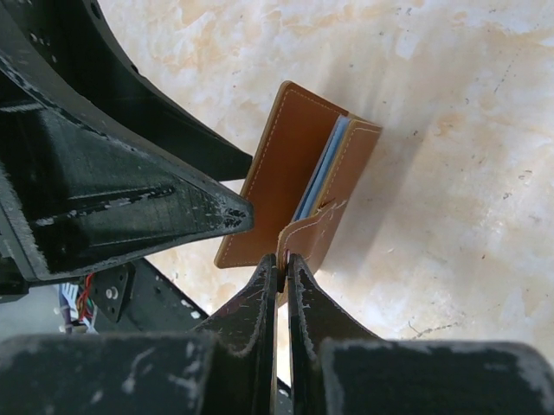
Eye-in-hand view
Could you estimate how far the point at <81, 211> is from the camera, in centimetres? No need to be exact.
That's 14 cm.
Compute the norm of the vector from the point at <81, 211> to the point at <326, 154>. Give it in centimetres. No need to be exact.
Straight line: 10 cm.
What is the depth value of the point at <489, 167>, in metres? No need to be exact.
About 0.19 m.
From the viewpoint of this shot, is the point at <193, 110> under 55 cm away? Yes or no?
yes
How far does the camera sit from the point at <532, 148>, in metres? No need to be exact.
Estimated at 0.18 m.
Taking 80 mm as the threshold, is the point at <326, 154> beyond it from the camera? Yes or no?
yes
